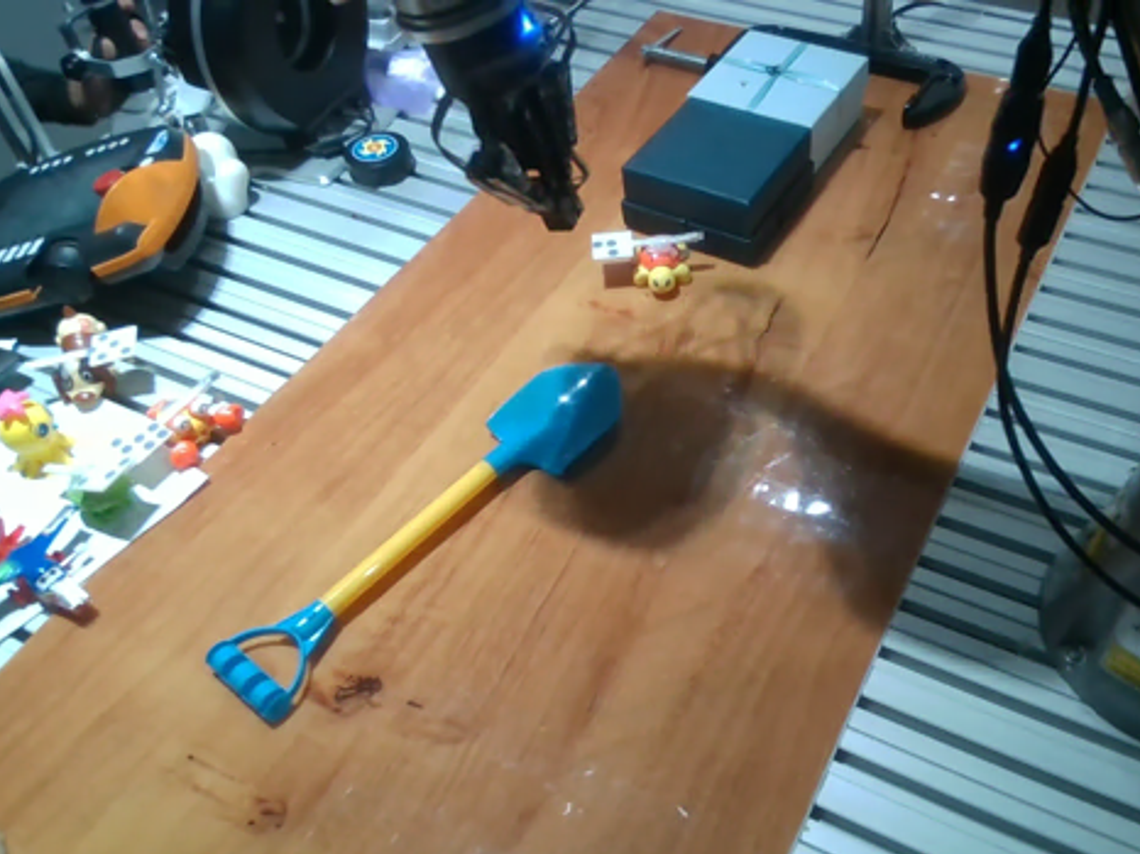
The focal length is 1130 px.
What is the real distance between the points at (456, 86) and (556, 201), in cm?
11.7
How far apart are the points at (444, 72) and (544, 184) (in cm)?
10.6
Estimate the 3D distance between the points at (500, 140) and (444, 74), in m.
0.054
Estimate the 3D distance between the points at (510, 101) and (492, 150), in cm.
3.5
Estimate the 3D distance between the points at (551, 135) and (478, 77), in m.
0.087
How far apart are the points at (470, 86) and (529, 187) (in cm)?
8.0
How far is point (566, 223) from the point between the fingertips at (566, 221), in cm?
1.6
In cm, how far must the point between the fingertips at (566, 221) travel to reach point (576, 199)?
1.9
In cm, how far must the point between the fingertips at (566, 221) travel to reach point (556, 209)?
2.5
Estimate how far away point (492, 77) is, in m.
0.721
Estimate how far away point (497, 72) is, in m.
0.720
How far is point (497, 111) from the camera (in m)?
0.743
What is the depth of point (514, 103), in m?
0.760
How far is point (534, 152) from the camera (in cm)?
77.9
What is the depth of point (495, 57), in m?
0.714
